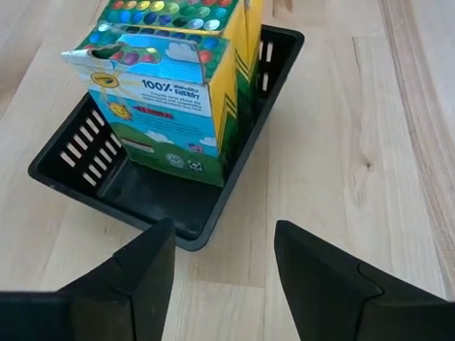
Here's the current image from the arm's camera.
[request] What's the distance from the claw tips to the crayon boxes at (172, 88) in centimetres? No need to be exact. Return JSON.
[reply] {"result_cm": 7}
